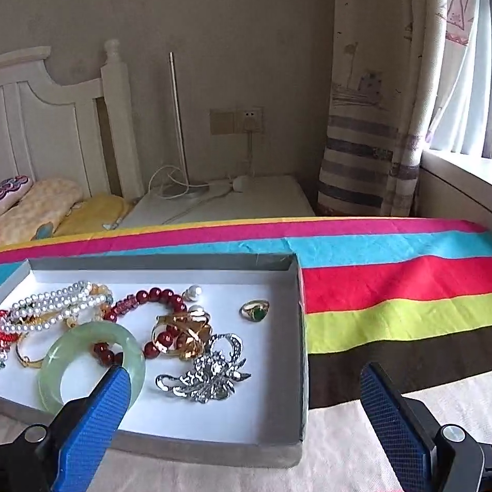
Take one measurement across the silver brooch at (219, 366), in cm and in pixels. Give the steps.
Actual size ≈ 5.0 cm
Endpoints: (179, 397), (242, 350)
Apparent size = √((242 − 179)² + (397 − 350)²) = 79 px
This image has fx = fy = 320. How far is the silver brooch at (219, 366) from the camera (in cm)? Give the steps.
Depth = focal length × actual size / apparent size = 320 × 5.0 / 79 = 20.3 cm
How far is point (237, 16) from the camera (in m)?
0.760
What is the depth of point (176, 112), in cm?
87.2
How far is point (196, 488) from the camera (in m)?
0.142
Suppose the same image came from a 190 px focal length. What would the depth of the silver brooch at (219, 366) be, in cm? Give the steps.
Depth = focal length × actual size / apparent size = 190 × 5.0 / 79 = 12.0 cm
